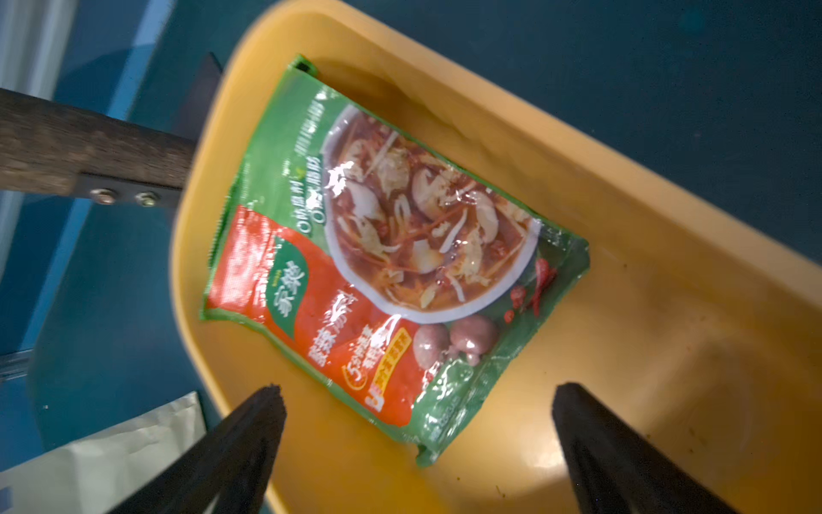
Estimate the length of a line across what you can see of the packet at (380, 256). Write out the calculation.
True size ≈ 11.5 cm
Endpoints: (307, 371), (444, 157)
Apparent size = sqrt((444 - 307)^2 + (371 - 157)^2) = 254 px
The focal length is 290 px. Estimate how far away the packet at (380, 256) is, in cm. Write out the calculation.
Distance from the camera = focal length * true size / apparent size = 290 * 11.5 / 254 = 13.1 cm
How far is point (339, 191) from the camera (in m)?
0.128
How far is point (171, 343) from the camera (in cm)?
28.5
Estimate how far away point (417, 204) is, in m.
0.120
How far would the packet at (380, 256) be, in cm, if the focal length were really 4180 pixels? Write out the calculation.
Distance from the camera = focal length * true size / apparent size = 4180 * 11.5 / 254 = 189.3 cm
